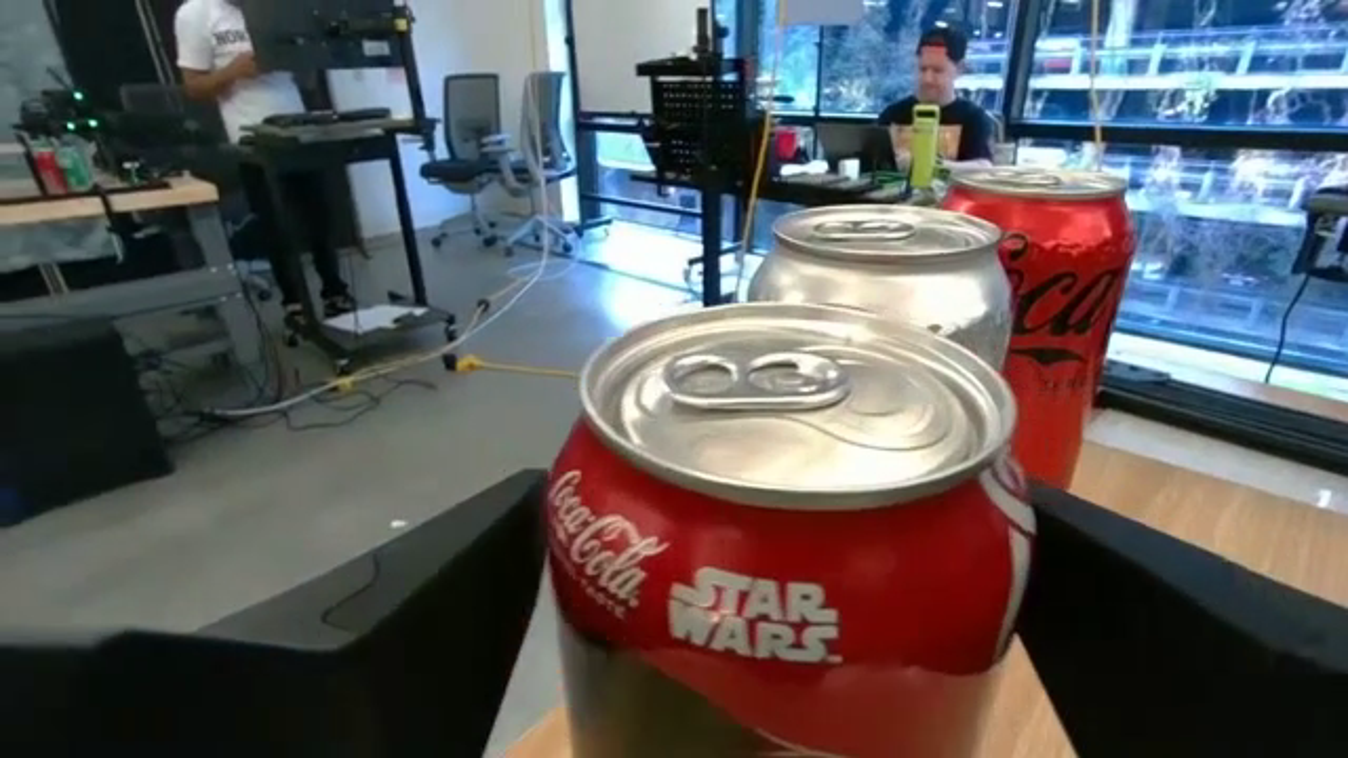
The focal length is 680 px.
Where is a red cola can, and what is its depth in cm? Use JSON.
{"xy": [793, 516], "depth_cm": 7.3}
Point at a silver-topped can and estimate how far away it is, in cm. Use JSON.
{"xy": [896, 262], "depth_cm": 15.0}
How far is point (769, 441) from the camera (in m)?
0.080
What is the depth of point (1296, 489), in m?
0.521
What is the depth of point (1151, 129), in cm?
279.1
